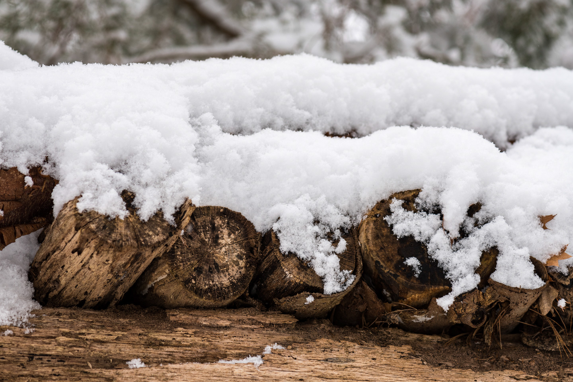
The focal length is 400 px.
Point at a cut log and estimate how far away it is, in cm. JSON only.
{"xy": [98, 254], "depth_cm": 54.7}
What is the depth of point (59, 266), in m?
0.576
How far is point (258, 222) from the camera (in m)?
0.679
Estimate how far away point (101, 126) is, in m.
0.596
